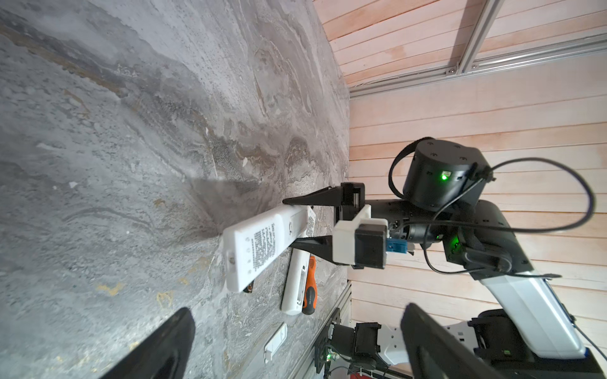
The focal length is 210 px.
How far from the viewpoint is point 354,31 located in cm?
60.0

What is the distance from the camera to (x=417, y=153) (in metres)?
0.24

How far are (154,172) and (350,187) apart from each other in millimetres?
203

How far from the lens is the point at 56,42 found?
0.392 feet

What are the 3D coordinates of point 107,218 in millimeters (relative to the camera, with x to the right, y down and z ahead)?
(-125, 14, 141)

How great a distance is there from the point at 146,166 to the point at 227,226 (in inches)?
3.90

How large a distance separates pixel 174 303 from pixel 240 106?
206mm

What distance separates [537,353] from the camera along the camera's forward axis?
312mm

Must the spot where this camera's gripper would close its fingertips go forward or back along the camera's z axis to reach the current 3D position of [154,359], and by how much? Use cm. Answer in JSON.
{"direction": "back", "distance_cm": 2.6}

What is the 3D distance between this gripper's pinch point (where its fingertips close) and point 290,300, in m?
0.28

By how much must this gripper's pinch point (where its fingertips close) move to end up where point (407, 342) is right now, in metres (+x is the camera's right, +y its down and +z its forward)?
(0.048, 0.007, -0.004)

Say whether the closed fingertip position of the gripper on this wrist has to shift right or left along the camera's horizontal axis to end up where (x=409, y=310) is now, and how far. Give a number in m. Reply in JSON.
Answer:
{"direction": "right", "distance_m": 0.048}

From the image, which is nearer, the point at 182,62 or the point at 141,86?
the point at 141,86

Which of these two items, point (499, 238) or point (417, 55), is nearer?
point (499, 238)

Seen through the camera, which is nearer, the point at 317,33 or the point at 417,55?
the point at 317,33

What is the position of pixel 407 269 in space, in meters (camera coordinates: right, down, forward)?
(0.417, 0.260, 0.798)

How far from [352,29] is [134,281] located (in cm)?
71.0

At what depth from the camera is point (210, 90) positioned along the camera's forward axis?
21.6cm

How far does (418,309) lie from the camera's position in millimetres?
86

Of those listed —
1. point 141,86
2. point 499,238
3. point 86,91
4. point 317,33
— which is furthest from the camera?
point 317,33

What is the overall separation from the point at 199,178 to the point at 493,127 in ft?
3.02

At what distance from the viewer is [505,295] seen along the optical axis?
29.0 centimetres

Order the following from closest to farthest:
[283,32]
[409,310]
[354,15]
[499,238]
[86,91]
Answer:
[409,310]
[86,91]
[499,238]
[283,32]
[354,15]

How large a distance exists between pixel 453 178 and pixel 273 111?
24.7 centimetres

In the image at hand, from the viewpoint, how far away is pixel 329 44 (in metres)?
0.64

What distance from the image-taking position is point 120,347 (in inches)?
5.79

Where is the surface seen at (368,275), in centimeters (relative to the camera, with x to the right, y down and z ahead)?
(28.8, 30.1, 85.6)
